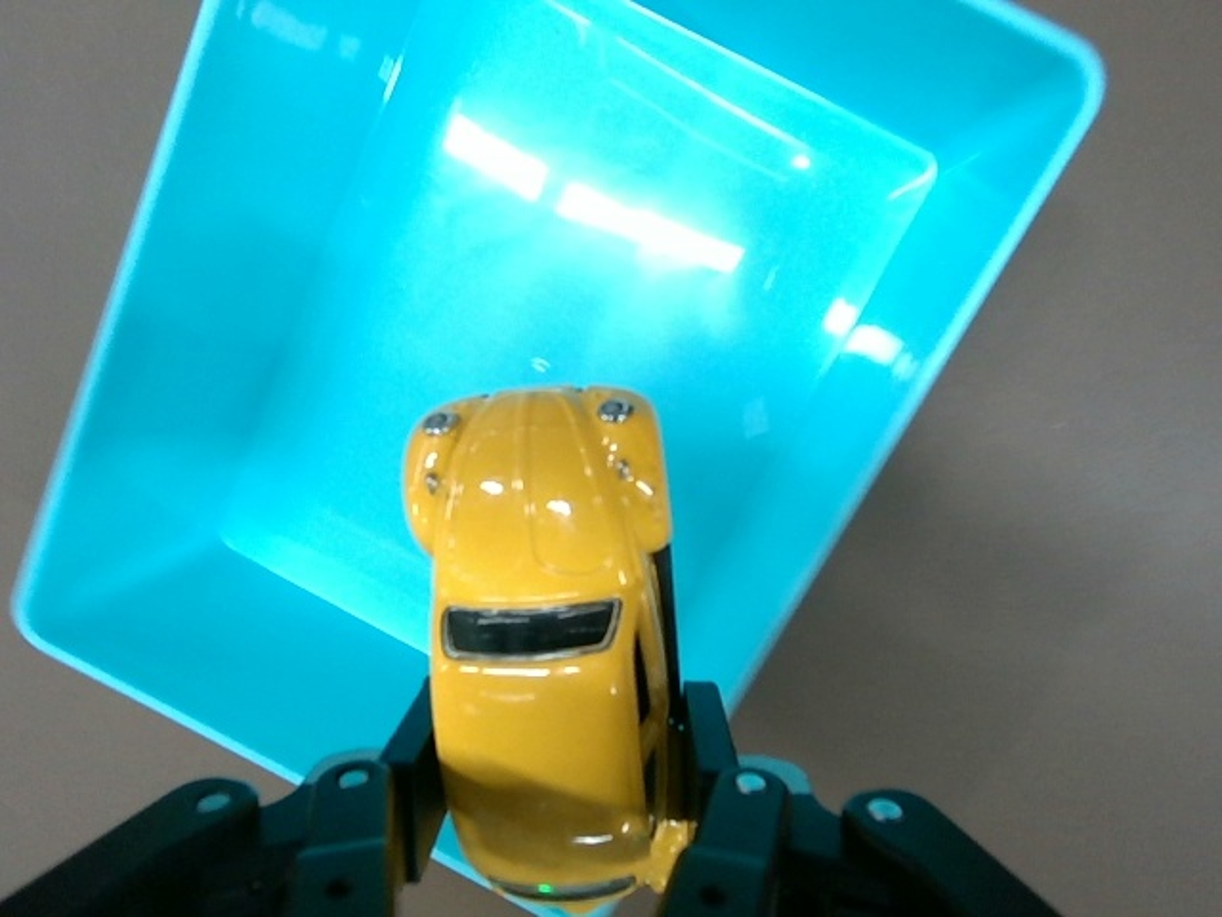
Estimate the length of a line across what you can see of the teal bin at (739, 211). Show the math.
Real size ≈ 25.0 cm
Edge pixels: (134, 225), (880, 464)
Size in the image = √((880 - 134)² + (464 - 225)²) = 783 px
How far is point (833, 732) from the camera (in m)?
0.346
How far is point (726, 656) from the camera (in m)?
0.271
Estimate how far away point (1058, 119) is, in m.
0.205
